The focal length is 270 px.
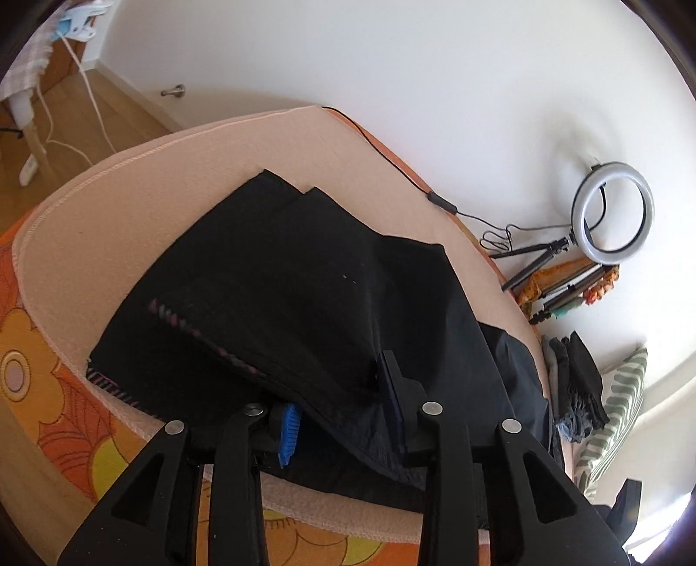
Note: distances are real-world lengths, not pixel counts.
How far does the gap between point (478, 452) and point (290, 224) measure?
6.84 inches

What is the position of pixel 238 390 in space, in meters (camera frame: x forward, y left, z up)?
(0.112, 0.049, -0.047)

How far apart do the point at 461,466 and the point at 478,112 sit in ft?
1.924

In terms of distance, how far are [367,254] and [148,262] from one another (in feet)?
0.516

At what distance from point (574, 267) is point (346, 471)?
0.715 metres

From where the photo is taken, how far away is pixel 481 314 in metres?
0.370

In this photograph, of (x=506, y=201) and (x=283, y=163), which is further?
(x=506, y=201)

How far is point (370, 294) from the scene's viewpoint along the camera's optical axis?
185mm

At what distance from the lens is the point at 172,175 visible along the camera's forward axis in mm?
152

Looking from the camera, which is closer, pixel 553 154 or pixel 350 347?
pixel 350 347

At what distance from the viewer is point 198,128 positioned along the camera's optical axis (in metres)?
0.193

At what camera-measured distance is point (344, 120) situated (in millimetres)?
436

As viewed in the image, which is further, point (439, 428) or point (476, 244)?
point (476, 244)

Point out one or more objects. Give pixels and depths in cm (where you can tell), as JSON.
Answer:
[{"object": "striped pillow", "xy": [622, 401]}, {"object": "tripod", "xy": [537, 265], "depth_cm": 48.9}]

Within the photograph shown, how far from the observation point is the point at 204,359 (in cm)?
11.2

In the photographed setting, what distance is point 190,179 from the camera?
161mm

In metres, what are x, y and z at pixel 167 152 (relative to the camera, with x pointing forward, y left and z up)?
(0.157, 0.139, 0.106)

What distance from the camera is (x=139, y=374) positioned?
9.3 cm
